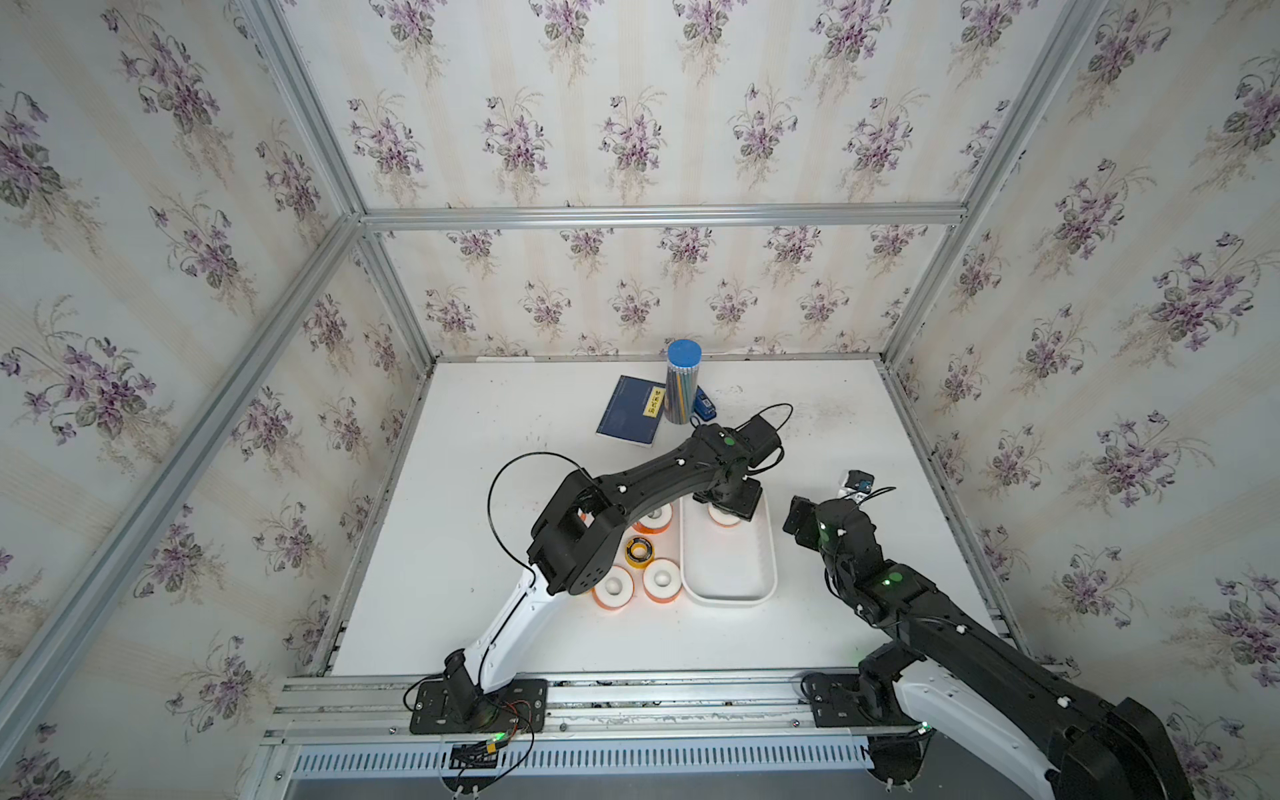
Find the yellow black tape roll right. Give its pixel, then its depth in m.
(639, 553), 0.899 m
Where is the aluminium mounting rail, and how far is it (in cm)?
(711, 708), 75.5 cm
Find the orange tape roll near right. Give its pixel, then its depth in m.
(661, 576), 0.875 m
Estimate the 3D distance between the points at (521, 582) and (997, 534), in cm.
89.5
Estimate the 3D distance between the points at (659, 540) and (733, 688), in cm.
26.6
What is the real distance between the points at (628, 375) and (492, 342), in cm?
35.7
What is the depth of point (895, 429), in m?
1.110
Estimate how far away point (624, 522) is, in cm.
54.3
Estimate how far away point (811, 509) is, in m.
0.765
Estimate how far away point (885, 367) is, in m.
1.281
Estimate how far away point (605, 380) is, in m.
1.203
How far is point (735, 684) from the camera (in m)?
0.780
